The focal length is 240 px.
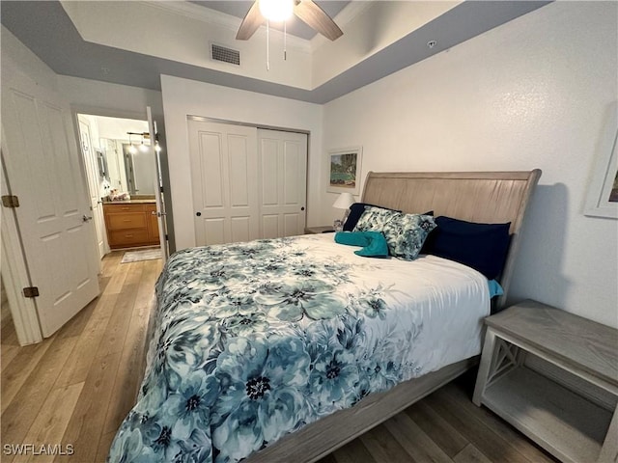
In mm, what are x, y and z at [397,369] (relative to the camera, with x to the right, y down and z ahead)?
(444, 696, 1229)

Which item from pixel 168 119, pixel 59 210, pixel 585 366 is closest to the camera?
pixel 585 366

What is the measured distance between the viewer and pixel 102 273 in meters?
3.53

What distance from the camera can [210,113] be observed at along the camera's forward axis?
9.97 feet

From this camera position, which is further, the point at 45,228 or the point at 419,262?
the point at 45,228

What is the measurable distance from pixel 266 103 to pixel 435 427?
12.2 ft

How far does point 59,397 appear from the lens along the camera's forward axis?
155 centimetres

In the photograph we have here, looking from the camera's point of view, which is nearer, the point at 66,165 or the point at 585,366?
the point at 585,366

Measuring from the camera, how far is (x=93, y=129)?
418 centimetres

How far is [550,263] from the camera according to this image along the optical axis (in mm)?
1627

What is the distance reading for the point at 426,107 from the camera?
233cm

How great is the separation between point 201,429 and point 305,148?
364 cm

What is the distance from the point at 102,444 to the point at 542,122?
127 inches

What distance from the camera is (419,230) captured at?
185 cm

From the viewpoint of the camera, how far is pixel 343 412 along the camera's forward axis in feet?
3.84

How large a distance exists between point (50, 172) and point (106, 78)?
1.35 metres

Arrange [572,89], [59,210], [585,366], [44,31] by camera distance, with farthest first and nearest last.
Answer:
[59,210], [44,31], [572,89], [585,366]

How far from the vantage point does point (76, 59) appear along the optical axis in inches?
91.8

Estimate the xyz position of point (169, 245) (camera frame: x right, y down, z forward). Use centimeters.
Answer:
(-192, 19, 336)

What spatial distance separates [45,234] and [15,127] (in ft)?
2.83

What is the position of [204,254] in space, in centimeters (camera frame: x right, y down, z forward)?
(-78, 17, 182)

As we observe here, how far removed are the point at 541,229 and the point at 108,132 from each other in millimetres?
6448

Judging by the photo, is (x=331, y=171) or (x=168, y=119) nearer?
(x=168, y=119)
